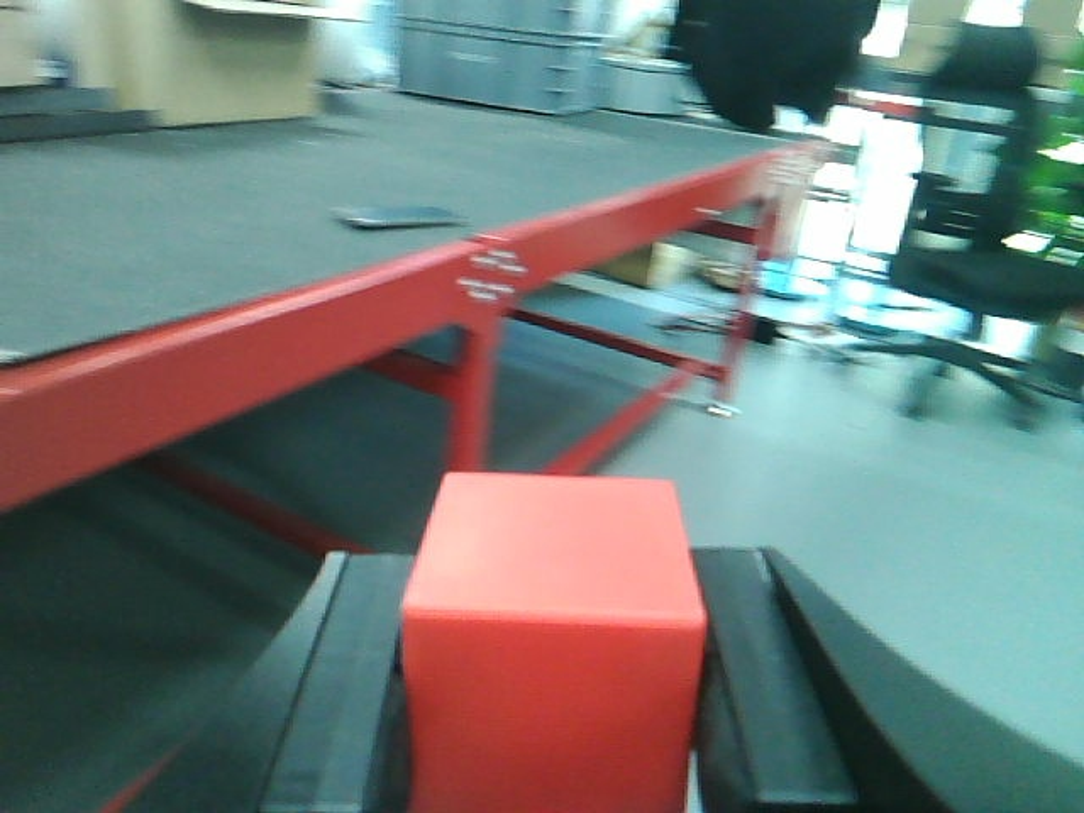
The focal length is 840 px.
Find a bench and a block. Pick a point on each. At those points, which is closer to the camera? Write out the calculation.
Bench: at (205, 363), depth ~ 78.3 cm
Block: at (554, 629), depth ~ 9.1 cm
Comparison: 9.1 < 78.3
Closer to the camera: block
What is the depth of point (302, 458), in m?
2.114
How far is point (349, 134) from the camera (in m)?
1.520
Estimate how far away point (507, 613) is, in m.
0.091
